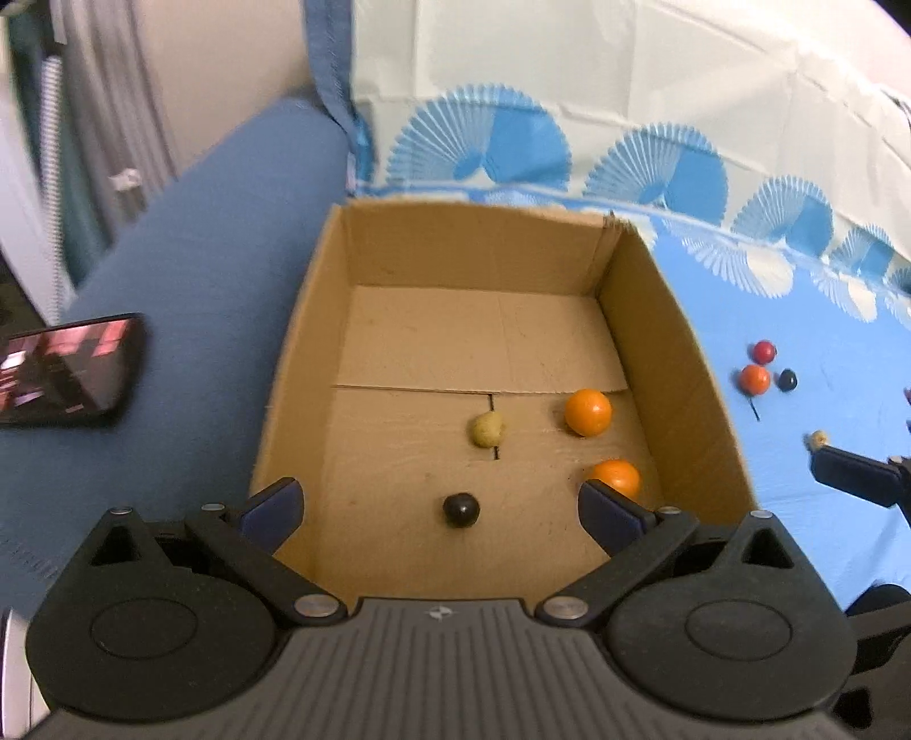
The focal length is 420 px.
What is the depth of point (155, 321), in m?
0.234
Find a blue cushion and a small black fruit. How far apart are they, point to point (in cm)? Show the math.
Blue cushion: pixel (217, 296), depth ~ 27.4 cm
Small black fruit: pixel (462, 510), depth ~ 27.8 cm
Offset in the image plane ~ 23.2 cm
Depth offset = 27.8 - 27.4 = 0.4 cm
Total distance = sqrt(offset in the image plane**2 + depth offset**2) = sqrt(23.2**2 + 0.4**2) = 23.2 cm
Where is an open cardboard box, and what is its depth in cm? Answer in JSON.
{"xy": [296, 365], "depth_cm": 26.0}
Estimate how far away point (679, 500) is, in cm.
27.8
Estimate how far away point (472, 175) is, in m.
0.581
